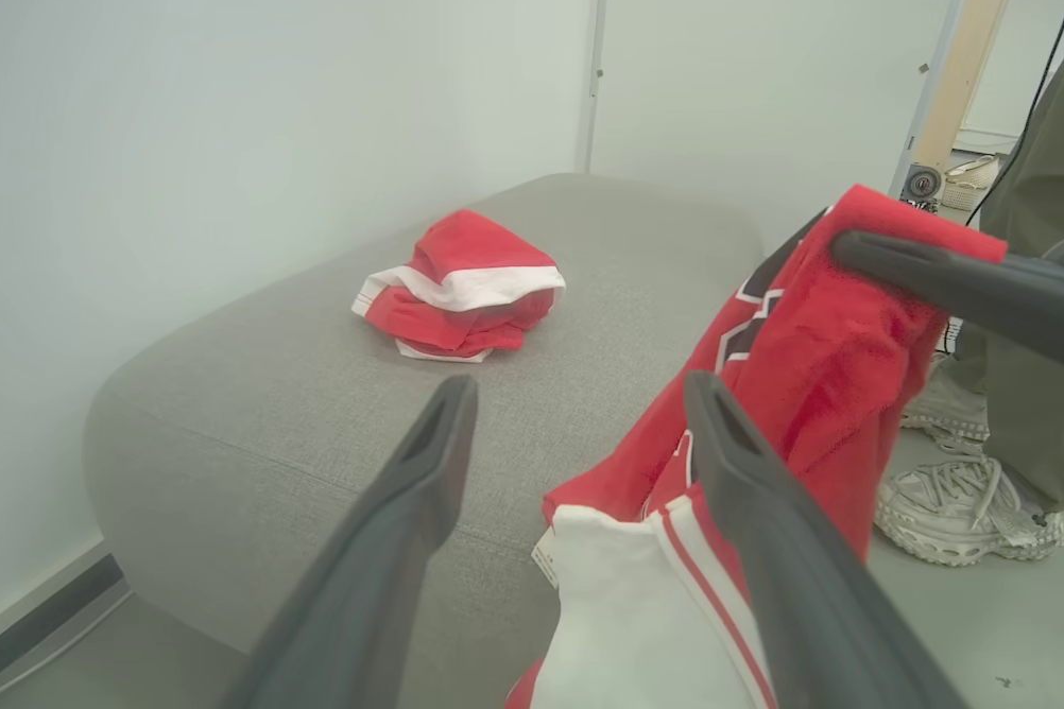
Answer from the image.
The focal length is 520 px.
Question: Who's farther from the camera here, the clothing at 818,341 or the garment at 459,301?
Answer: the garment

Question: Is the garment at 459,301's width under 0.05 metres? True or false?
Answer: false

